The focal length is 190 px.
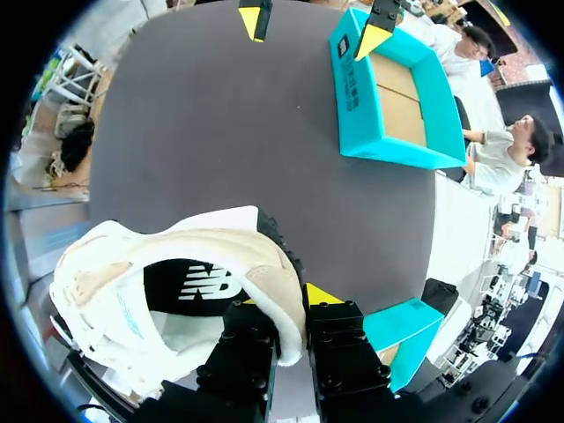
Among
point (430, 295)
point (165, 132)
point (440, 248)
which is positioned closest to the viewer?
point (165, 132)

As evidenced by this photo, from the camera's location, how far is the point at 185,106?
11.43 inches

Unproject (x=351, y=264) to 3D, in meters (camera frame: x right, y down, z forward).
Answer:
(0.130, 0.110, 0.403)

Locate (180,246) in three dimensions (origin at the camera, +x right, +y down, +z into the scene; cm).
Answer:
(-5.4, 1.4, 7.5)

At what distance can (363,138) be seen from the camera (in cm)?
27.9

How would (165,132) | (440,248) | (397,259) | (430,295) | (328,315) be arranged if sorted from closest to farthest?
(328,315) → (165,132) → (397,259) → (430,295) → (440,248)

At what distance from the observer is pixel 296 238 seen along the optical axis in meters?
0.37

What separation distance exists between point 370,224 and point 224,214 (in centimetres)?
35.1

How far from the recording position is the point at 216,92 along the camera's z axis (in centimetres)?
30.1

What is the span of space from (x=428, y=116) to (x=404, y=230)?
0.34 m

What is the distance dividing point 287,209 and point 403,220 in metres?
0.30

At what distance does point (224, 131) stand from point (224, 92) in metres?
0.10

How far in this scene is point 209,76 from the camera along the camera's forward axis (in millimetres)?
290

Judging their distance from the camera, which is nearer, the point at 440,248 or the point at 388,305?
the point at 388,305

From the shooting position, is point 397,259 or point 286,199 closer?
point 286,199

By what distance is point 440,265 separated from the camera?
157.4cm

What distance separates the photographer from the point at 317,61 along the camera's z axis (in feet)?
1.09

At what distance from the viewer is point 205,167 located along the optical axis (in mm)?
318

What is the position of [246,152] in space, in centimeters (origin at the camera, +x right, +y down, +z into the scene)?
(-9.1, -12.3, 33.1)

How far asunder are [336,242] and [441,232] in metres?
1.85

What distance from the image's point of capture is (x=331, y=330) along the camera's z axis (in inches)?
2.83

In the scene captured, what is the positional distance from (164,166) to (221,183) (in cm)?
13.4

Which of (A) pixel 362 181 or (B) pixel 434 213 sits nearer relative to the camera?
(A) pixel 362 181
